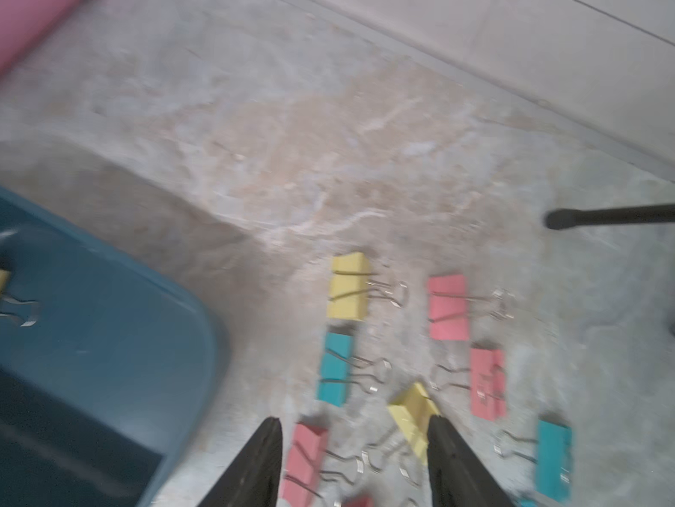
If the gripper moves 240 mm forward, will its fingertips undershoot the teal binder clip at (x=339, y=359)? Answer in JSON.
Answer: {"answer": false}
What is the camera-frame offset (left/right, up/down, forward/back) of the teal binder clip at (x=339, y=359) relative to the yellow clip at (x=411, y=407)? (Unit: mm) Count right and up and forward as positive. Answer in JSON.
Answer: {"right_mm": -56, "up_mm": 33, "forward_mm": 7}
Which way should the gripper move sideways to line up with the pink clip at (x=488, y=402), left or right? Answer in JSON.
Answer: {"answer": "right"}
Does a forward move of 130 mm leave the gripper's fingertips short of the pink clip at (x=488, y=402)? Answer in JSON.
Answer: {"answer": false}
